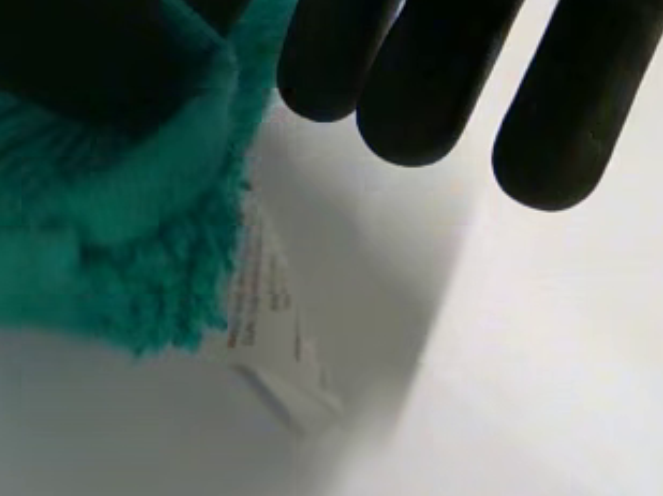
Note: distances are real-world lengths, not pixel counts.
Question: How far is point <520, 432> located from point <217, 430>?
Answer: 66 mm

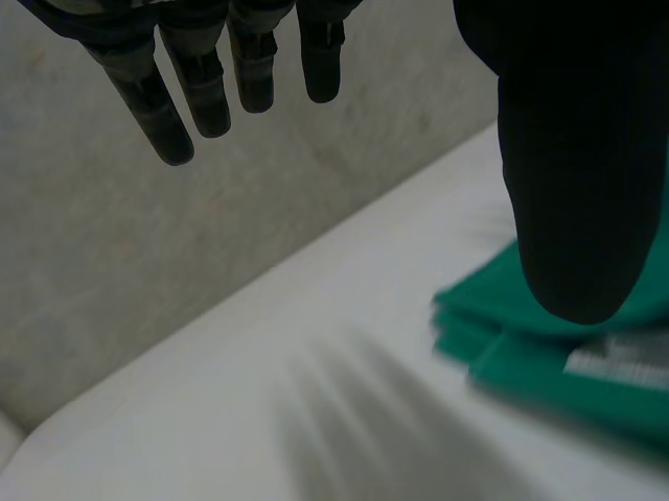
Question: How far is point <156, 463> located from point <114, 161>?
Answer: 415 mm

